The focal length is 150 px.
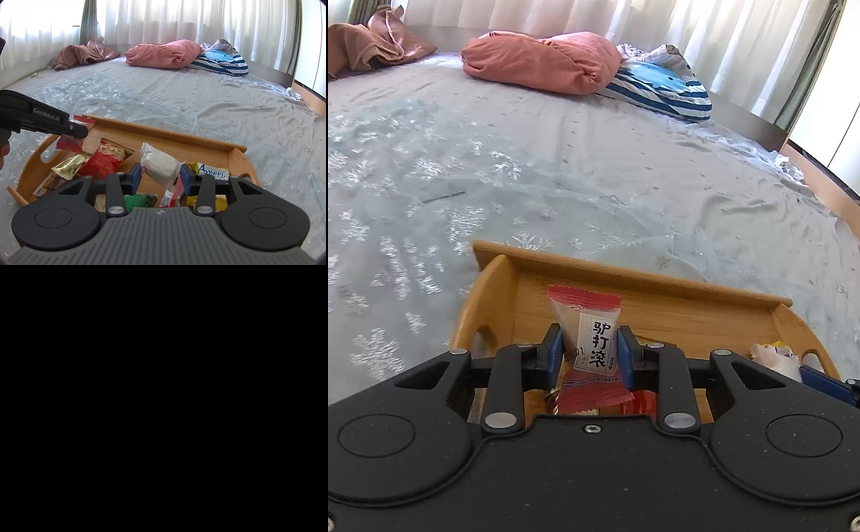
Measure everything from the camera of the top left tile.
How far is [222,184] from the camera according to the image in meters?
0.08

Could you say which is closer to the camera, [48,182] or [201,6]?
[48,182]

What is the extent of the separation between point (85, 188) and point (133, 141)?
0.23m

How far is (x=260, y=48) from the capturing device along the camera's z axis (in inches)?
44.72

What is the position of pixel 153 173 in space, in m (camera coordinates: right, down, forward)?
(-0.008, 0.041, 0.141)

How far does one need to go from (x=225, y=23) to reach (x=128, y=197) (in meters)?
1.63

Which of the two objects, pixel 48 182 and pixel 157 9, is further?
pixel 157 9

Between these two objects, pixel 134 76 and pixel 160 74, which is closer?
pixel 134 76

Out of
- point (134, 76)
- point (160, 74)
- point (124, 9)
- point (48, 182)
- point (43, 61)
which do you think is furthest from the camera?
point (124, 9)

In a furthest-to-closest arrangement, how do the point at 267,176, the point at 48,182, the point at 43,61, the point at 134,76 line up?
the point at 43,61 → the point at 134,76 → the point at 267,176 → the point at 48,182

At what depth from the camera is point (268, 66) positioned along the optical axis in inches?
47.12

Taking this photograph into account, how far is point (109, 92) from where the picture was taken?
1.692ft

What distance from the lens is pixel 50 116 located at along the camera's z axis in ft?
0.39

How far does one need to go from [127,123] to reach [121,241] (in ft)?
0.96

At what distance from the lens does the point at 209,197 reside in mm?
63

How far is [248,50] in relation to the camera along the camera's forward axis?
1.19 meters

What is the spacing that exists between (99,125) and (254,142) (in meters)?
0.39

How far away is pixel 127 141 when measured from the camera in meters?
0.30

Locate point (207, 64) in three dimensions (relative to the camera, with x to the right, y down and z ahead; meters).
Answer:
(0.350, -0.505, 1.041)

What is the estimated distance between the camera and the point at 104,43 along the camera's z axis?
1.47 meters

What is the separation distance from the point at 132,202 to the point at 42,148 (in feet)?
0.63

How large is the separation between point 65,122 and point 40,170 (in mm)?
137

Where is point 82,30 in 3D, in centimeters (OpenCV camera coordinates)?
(-86.6, -110.7, 124.1)
